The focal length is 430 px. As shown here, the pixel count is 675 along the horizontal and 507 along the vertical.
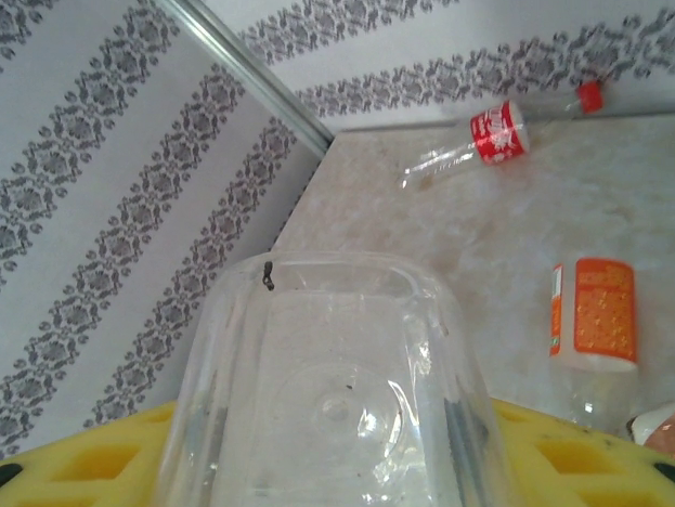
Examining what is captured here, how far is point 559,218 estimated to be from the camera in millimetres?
433

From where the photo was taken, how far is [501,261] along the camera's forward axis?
1.481 ft

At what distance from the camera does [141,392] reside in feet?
2.344

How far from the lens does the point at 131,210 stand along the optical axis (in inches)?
25.95

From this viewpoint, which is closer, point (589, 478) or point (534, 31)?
point (589, 478)

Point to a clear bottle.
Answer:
(324,382)

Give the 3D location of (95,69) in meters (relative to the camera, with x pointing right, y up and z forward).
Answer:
(-0.341, 0.259, 0.597)

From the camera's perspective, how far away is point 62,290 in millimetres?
618

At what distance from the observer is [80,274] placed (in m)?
0.629

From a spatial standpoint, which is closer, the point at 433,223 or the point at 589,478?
the point at 589,478

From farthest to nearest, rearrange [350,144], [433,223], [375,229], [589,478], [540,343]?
1. [350,144]
2. [375,229]
3. [433,223]
4. [540,343]
5. [589,478]

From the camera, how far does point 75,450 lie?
0.222 feet

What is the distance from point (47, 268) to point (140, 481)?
0.664m

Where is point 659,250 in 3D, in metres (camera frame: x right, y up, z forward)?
(0.274, 0.002, 0.359)

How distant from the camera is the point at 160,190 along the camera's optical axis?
0.682m

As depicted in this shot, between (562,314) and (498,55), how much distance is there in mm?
301

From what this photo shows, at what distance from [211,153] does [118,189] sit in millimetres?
161

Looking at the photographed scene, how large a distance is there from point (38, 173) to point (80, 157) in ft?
0.189
